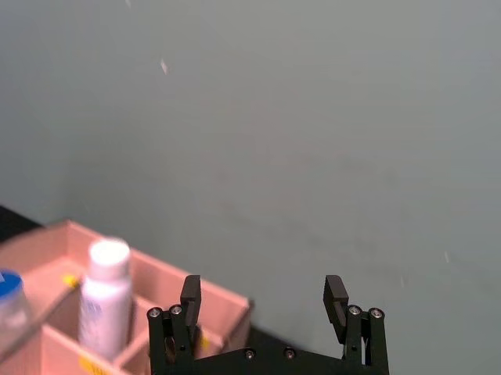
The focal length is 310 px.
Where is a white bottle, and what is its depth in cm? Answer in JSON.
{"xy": [106, 287], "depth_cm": 27.4}
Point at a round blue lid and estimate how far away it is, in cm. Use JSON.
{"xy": [12, 284], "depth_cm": 27.9}
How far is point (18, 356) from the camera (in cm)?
26.8
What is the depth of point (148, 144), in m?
0.512
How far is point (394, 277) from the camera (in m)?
0.406
